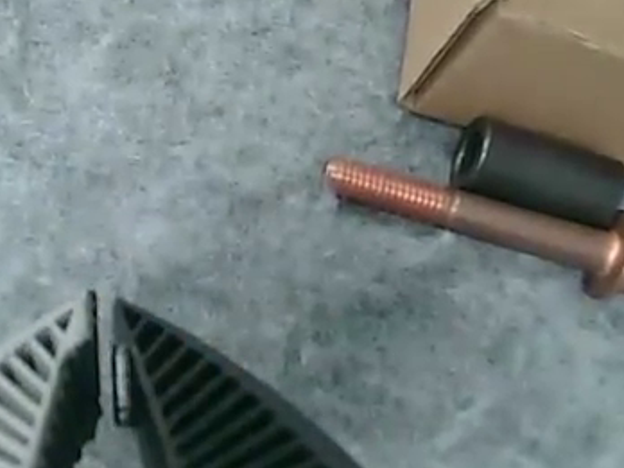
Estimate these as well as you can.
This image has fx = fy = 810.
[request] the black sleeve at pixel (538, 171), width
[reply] It measures about 1.8 centimeters.
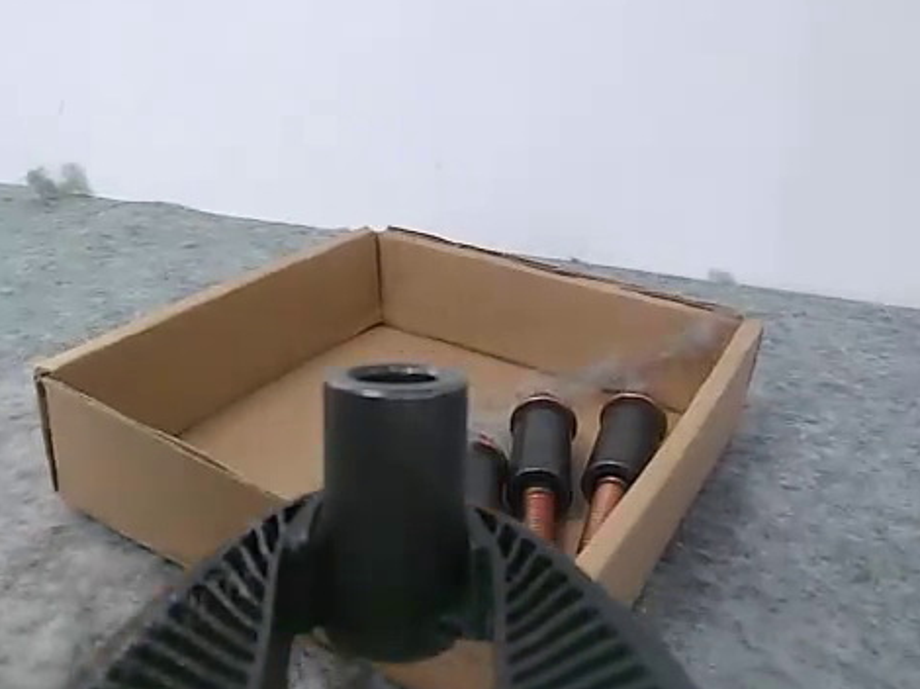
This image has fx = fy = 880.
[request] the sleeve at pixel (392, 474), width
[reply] It measures about 1.9 centimeters.
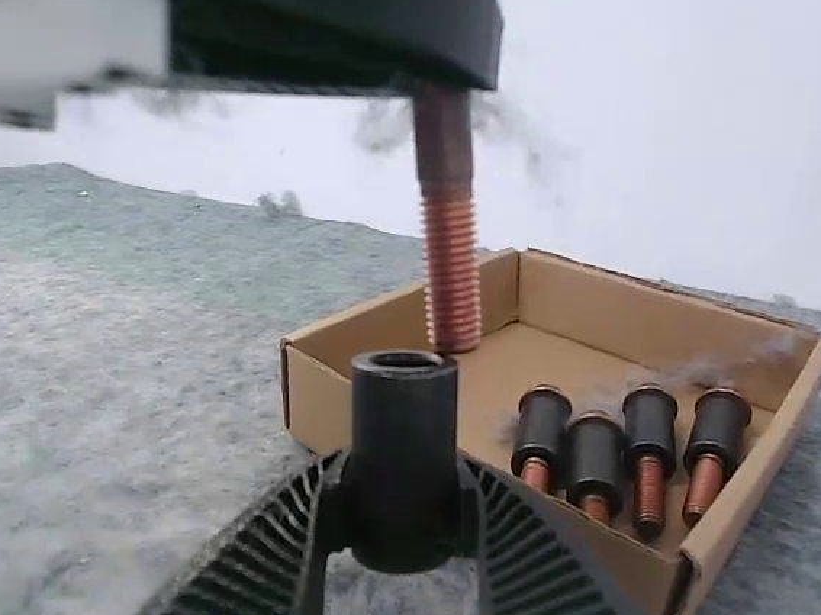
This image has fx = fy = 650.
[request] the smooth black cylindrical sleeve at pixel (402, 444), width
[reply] It measures about 1.9 centimeters.
